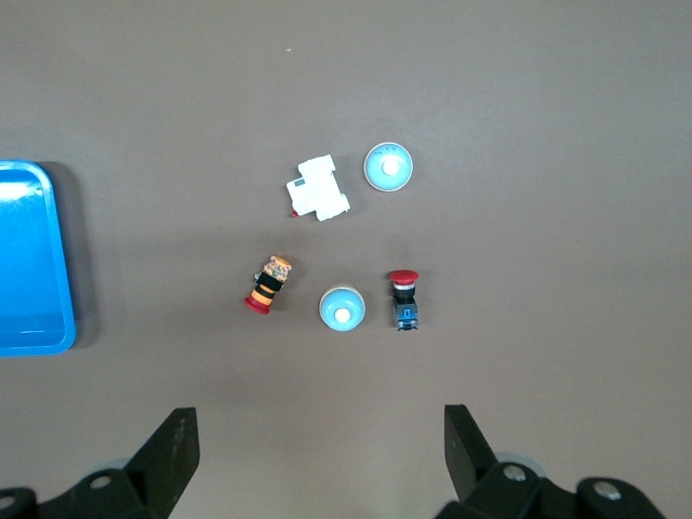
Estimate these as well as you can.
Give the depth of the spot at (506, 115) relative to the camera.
~55 centimeters

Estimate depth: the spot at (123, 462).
~64 centimeters

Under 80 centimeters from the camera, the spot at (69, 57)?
Yes

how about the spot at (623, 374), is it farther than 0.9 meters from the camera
No

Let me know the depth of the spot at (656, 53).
~54 centimeters

